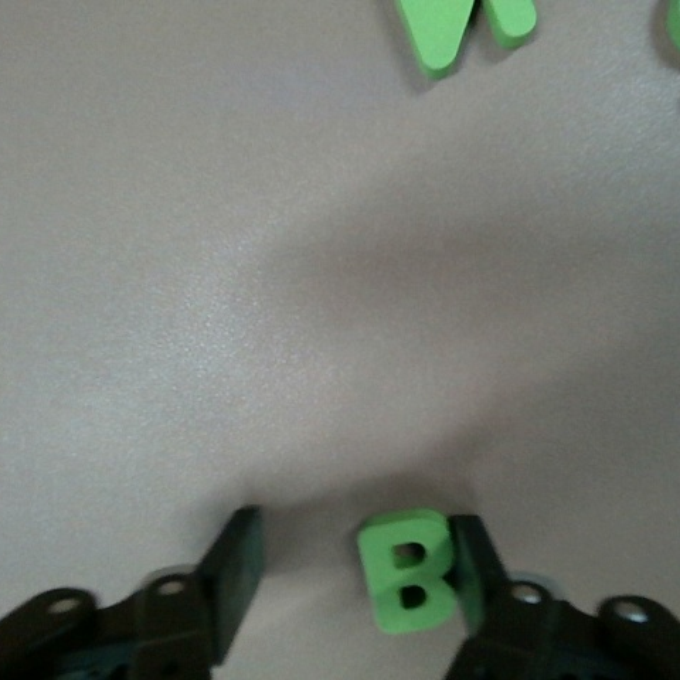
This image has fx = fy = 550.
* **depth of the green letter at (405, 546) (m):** 0.15
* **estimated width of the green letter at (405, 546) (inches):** 1
